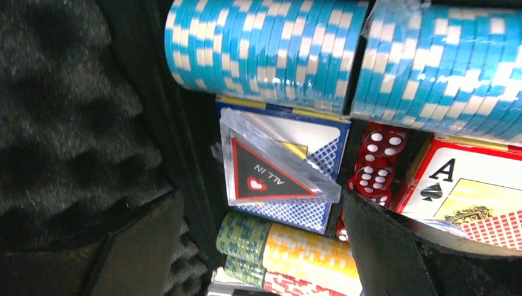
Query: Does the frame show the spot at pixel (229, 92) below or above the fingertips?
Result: The spot at pixel (229, 92) appears above the fingertips in the frame.
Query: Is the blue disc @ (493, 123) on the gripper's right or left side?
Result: From what I can see, right.
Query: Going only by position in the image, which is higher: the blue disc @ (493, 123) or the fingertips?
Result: The blue disc @ (493, 123) is higher in the image.
